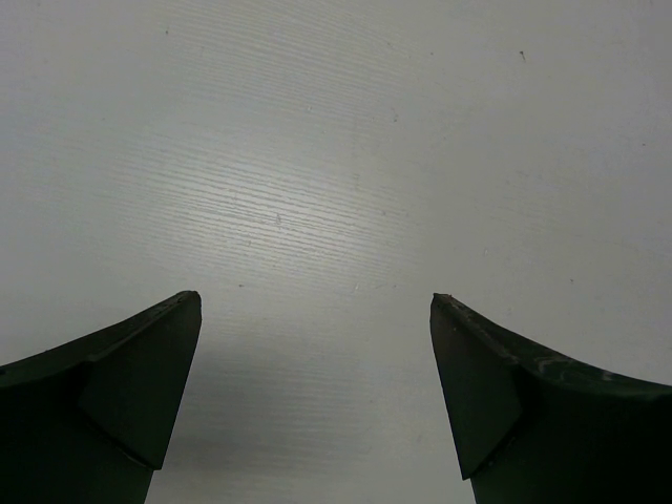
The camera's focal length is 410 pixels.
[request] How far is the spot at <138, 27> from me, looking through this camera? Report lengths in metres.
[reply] 0.267 m
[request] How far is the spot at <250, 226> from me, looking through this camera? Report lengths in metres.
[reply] 0.278 m
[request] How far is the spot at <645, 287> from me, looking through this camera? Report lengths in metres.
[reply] 0.372 m
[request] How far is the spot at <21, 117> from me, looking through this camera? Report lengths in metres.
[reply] 0.245 m
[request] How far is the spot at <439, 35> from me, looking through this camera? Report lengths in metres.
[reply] 0.329 m
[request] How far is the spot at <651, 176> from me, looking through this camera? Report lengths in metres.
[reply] 0.383 m
